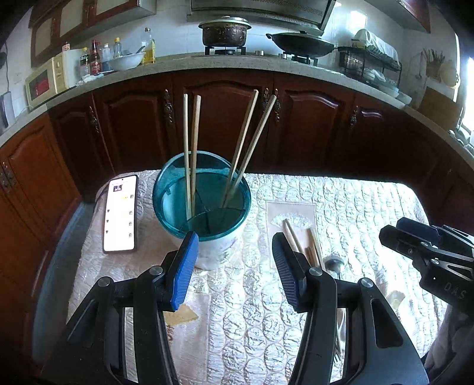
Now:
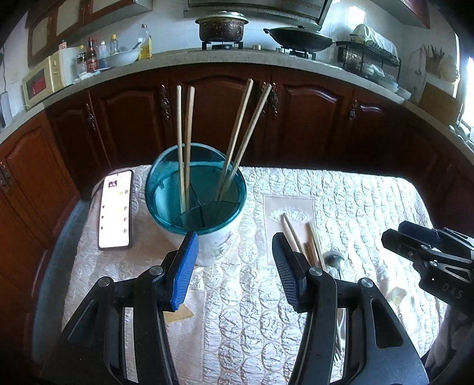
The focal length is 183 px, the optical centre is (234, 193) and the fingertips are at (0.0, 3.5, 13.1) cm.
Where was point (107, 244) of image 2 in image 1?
[112, 247]
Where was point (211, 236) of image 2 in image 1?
[217, 242]
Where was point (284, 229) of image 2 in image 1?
[286, 233]
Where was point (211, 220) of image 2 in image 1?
[216, 226]
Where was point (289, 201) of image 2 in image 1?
[291, 207]
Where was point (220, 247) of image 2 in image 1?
[225, 252]
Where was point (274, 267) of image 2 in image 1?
[276, 270]
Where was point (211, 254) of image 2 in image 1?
[216, 259]
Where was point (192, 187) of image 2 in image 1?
[198, 193]
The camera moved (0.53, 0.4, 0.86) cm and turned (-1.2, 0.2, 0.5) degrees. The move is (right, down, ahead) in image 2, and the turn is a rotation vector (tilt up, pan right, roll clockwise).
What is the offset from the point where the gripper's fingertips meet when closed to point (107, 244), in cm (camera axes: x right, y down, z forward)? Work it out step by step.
Match in image 1: (112, 247)
Lens distortion: too large to triangulate
Depth: about 25.9 cm
Right of the camera: about -22.5 cm
Down from the camera: about 8.9 cm
From the fingertips = (right, down, depth) - fingertips = (-22.5, 8.9, 25.9) - (0.0, 3.5, 13.1) = (-22.5, 5.4, 12.8) cm
If I closed now, would that point be between the fingertips? no
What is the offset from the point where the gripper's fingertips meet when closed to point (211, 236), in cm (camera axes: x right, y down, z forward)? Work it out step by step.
Match in image 1: (217, 242)
Lens distortion: small
Corrected for the turn = (217, 242) rotated by (1.2, -0.2, -0.5) degrees = (217, 238)
Parallax in x = 217 - 211 = 6 px, too small to triangulate
Depth: about 18.4 cm
Right of the camera = (x - centre x) * depth / focal length = (211 - 234) * 18.4 / 183 = -2.3 cm
Down from the camera = (y - centre y) * depth / focal length = (236 - 193) * 18.4 / 183 = 4.3 cm
From the fingertips = (right, down, depth) - fingertips = (-2.3, 4.3, 18.4) - (0.0, 3.5, 13.1) = (-2.3, 0.8, 5.3) cm
If I closed now, would that point be between the fingertips? no
